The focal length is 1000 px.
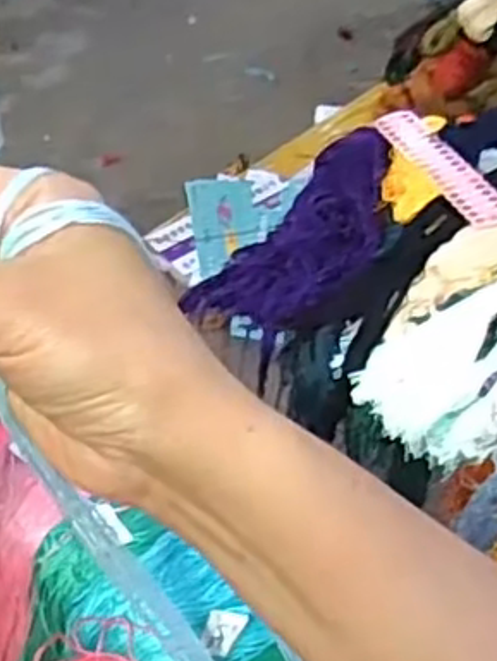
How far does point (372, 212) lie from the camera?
128.6 centimetres

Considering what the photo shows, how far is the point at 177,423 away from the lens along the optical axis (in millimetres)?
277

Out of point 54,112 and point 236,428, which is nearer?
point 236,428

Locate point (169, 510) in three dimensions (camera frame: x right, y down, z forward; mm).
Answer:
(-24, 55, 298)

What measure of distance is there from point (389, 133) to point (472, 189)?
178 mm

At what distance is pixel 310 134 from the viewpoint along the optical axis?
4.889ft

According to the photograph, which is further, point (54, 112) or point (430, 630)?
point (54, 112)

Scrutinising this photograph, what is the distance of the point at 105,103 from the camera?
241.0cm

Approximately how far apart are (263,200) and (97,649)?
0.976 m

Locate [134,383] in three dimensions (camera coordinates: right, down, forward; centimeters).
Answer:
(-3.1, 1.5, 27.4)

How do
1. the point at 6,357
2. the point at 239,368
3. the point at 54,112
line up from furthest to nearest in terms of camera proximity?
the point at 54,112 → the point at 239,368 → the point at 6,357

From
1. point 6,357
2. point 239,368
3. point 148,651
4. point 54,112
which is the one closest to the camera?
point 6,357

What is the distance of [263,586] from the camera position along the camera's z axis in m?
0.300

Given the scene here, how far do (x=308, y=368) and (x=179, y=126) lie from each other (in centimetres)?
131.9

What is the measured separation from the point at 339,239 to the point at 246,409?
3.240 feet

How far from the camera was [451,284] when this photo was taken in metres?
1.159

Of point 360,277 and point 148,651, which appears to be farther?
point 360,277

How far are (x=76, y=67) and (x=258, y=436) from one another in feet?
7.827

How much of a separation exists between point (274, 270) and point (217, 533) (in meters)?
0.952

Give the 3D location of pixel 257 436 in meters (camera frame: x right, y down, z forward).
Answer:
(0.002, 0.030, 0.283)

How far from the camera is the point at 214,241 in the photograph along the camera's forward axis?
1.287 meters

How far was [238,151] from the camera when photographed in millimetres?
2250

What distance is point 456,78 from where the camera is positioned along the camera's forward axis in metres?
1.418
